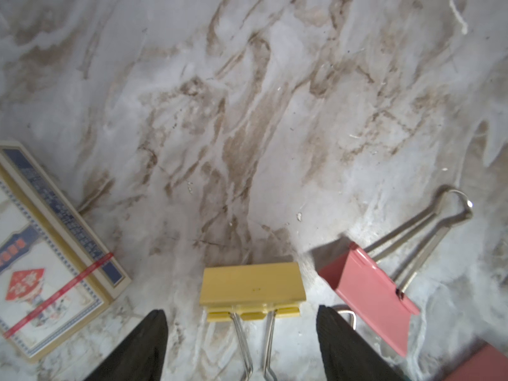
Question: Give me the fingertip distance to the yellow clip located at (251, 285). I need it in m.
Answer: 0.015

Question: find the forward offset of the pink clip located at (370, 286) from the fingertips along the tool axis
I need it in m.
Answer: 0.013

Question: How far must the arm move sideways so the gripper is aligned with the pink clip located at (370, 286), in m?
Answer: 0.063 to the right

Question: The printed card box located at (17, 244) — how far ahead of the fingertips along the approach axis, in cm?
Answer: 1.6

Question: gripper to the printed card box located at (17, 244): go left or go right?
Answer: left

